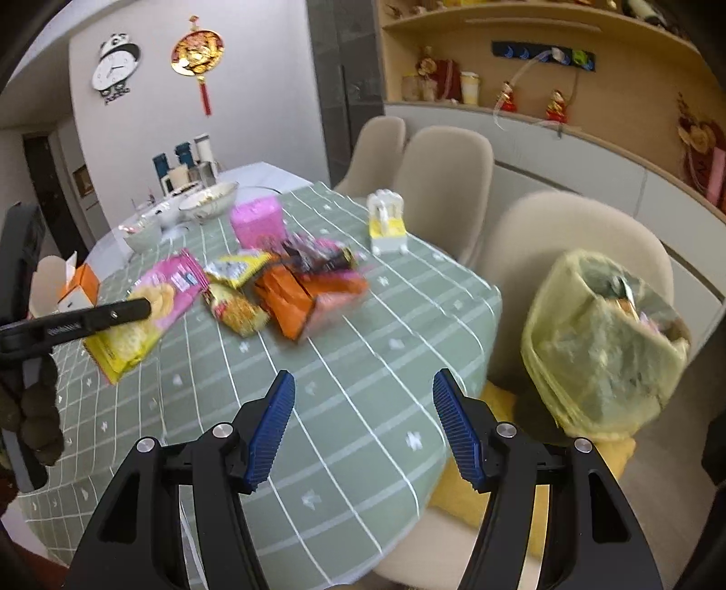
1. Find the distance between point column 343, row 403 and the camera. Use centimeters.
It's about 24.9 centimeters away.
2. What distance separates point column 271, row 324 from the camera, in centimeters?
Its depth is about 33.3 centimeters.
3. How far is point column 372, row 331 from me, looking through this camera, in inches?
Roughly 12.3 inches.
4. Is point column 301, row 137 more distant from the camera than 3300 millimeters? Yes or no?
no
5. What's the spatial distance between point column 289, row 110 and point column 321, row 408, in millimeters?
It's about 2180 millimeters.
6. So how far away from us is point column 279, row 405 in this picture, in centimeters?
Estimated at 9.5 centimeters.
